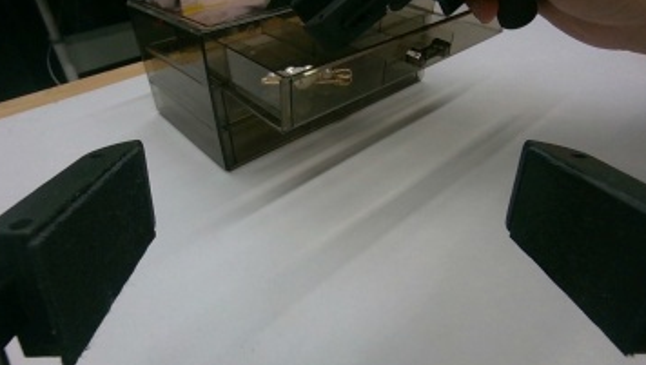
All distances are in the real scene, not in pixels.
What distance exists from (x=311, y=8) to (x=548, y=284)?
20.1 cm

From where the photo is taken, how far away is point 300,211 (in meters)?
0.261

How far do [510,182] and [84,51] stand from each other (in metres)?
1.593

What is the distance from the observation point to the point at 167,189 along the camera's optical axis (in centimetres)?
28.2

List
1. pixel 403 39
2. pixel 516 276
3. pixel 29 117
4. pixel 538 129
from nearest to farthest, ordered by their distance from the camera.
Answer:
pixel 516 276 < pixel 403 39 < pixel 538 129 < pixel 29 117

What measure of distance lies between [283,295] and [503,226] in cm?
14.1

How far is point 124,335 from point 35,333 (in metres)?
0.150

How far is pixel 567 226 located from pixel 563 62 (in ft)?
1.506

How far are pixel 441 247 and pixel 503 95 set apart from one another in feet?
0.744

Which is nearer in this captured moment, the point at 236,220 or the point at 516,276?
the point at 516,276

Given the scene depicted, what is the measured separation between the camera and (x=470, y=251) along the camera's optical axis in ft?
0.760

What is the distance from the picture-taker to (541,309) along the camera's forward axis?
201 millimetres

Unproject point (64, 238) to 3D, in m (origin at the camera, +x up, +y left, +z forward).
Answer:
(-0.009, 0.042, 0.061)

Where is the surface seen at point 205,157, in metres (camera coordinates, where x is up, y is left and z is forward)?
(0.021, 0.095, 0.313)

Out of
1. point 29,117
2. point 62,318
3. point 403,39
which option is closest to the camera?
point 62,318

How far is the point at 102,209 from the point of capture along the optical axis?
7.2 centimetres

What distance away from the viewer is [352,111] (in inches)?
14.49

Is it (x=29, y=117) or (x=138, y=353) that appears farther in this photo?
(x=29, y=117)

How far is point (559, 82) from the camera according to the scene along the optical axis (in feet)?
1.356

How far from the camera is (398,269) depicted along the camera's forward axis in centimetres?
22.2

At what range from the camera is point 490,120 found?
0.352 metres

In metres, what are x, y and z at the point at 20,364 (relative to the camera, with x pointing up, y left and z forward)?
(-0.085, 0.142, 0.178)

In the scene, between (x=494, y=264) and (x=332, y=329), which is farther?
(x=494, y=264)
